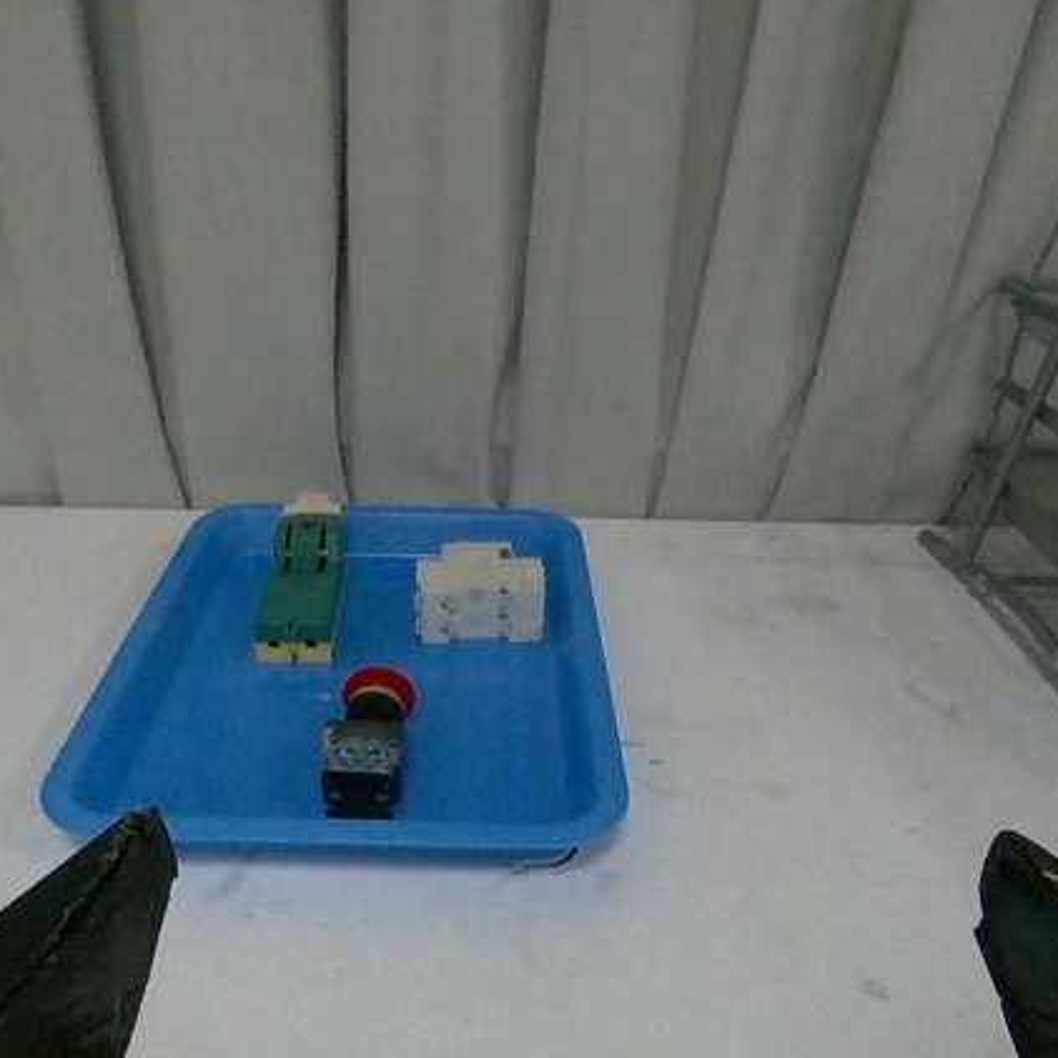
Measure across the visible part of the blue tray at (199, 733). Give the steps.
Actual span ≈ 26.3 cm
Edge pixels: (110, 671), (608, 687)
Apparent span = sqrt((608 - 110)^2 + (687 - 671)^2) = 498 px
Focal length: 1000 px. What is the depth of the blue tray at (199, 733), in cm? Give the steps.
Distance = focal length * actual span / apparent span = 1000 * 26.3 / 498 = 52.8 cm
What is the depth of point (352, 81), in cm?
58.5
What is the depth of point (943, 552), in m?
0.715
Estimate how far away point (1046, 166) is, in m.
0.608
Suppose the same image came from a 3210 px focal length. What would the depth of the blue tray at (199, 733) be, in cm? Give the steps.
Distance = focal length * actual span / apparent span = 3210 * 26.3 / 498 = 169.5 cm
